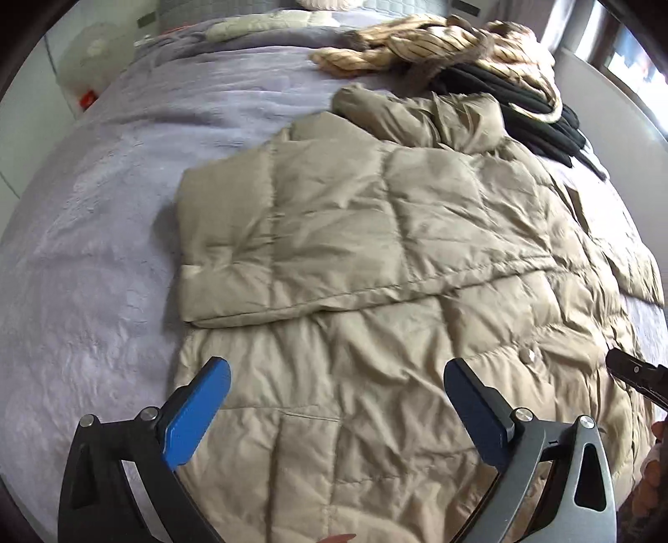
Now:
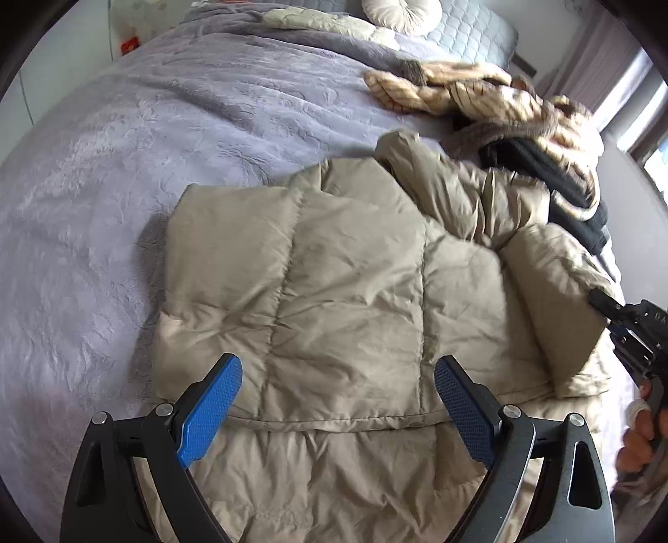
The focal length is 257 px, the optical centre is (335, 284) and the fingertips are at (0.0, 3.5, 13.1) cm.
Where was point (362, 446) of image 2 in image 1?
[369, 323]
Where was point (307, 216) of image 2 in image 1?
[280, 159]
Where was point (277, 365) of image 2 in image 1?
[279, 265]
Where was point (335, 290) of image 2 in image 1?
[313, 202]
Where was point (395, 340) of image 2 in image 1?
[371, 225]
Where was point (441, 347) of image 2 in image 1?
[414, 223]
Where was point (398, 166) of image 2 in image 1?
[349, 110]
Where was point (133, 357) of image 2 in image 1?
[164, 314]
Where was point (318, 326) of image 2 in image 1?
[305, 229]
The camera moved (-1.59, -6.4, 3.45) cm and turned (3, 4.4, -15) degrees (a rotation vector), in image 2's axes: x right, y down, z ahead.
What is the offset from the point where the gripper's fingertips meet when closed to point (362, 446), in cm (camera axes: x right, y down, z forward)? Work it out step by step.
In image 1: (369, 323)
Lens distortion: too large to triangulate
Depth by eye ≈ 13.8 cm
Right of the camera ≈ 1.7 cm
Down from the camera ≈ 10.2 cm
From the fingertips = (right, down, depth) - fingertips = (1.7, 10.2, 13.8) - (0.0, 3.5, 13.1) = (1.7, 6.7, 0.7) cm
Between the fingers? no
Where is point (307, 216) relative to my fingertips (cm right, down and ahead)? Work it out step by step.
In image 1: (280, 159)
Lens distortion: too large to triangulate
Depth by eye ≈ 17.2 cm
Right of the camera ≈ -2.0 cm
Down from the camera ≈ -4.7 cm
From the fingertips = (right, down, depth) - fingertips = (-2.0, -4.7, 17.2) - (0.0, 3.5, 13.1) = (-2.0, -8.2, 4.1) cm
Between the fingers? no
